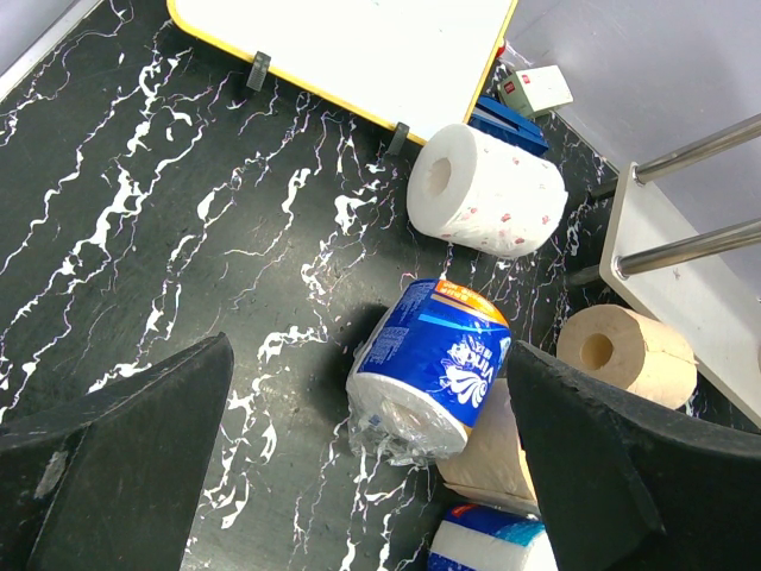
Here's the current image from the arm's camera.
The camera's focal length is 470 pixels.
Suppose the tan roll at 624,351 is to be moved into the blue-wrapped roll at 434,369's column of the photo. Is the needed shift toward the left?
yes
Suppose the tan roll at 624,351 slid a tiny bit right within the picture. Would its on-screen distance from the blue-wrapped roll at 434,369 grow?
yes
